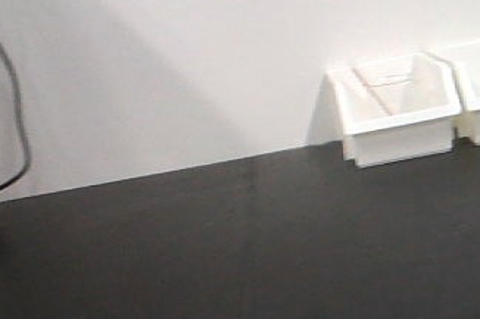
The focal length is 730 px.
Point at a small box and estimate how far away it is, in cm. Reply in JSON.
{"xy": [418, 99], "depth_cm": 107.3}
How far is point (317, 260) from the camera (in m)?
0.704
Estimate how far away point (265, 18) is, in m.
1.116
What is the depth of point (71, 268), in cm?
81.9
